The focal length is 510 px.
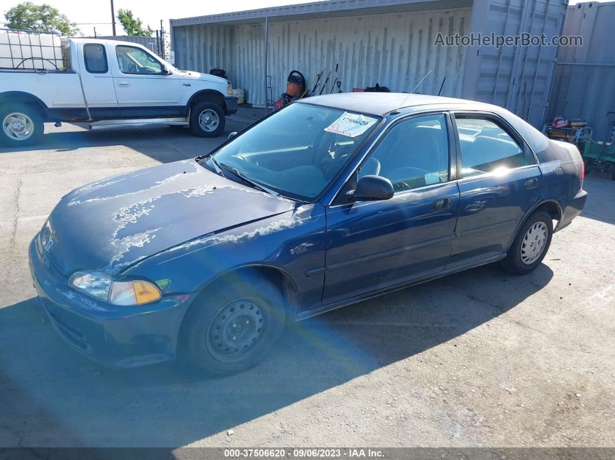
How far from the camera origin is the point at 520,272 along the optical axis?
4.76 meters

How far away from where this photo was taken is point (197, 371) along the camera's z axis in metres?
3.04

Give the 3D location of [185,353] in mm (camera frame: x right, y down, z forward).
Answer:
(-706, 715, 2947)

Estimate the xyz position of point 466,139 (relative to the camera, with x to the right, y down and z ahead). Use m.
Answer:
(1.27, -0.72, 4.05)

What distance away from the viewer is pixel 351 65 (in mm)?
13836

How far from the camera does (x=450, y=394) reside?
3.14 metres

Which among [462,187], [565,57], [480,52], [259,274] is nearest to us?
[259,274]

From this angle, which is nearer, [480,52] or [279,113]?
[279,113]

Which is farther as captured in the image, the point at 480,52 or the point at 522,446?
the point at 480,52

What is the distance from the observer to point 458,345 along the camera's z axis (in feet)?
12.0

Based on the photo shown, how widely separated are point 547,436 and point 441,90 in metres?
10.1

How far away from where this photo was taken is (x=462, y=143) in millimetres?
4016

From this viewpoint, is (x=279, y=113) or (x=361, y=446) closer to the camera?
(x=361, y=446)

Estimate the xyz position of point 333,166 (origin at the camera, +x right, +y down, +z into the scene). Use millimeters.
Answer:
(182, -439, 3508)

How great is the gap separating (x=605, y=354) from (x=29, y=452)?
12.1 feet

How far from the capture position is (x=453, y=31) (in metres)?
11.2

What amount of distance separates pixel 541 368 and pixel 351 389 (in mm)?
1359

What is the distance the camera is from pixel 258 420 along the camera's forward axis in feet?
9.30

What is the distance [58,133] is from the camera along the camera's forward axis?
462 inches

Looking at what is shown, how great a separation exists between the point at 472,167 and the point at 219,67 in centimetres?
1606

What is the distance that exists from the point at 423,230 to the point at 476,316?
94cm

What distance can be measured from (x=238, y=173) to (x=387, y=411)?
194 cm

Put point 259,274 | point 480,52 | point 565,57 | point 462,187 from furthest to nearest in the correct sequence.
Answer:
point 565,57, point 480,52, point 462,187, point 259,274
